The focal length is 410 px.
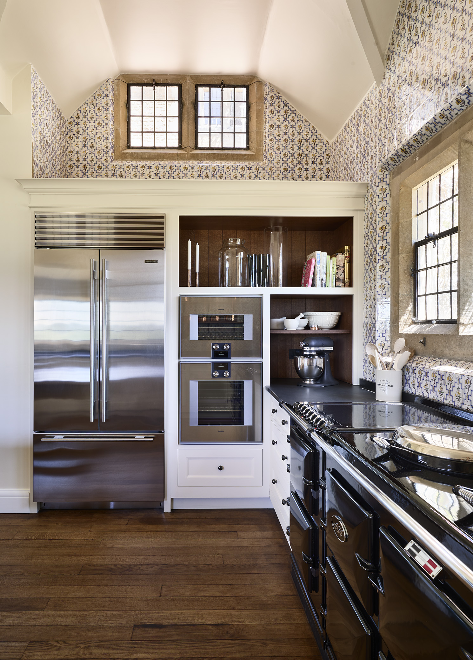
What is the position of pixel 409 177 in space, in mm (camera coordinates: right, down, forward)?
(967, -852, 2295)

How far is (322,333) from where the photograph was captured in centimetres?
296

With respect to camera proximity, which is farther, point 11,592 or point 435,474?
point 11,592

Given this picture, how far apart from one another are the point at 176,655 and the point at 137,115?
146 inches

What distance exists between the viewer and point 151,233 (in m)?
2.85

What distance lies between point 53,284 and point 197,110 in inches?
76.8

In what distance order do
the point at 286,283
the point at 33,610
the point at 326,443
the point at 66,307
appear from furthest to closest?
1. the point at 286,283
2. the point at 66,307
3. the point at 33,610
4. the point at 326,443

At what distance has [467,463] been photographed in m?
1.03

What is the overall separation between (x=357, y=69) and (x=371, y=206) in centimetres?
86

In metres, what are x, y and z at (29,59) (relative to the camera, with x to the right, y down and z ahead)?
(-1.41, -1.85, 2.81)

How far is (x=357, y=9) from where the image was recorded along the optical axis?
220 centimetres

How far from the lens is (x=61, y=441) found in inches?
110

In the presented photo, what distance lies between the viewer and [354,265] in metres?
2.90

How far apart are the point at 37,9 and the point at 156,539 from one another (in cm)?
338

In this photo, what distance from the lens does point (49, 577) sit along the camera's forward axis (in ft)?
6.97

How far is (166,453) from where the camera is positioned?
9.38 ft

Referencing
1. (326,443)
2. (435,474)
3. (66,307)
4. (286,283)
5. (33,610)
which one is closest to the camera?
(435,474)

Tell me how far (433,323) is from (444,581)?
1.62 meters

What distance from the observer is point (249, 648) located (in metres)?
1.65

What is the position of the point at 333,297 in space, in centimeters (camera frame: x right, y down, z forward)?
(78, -26, 329)

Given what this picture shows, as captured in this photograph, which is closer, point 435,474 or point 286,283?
point 435,474

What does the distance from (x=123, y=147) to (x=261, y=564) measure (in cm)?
328
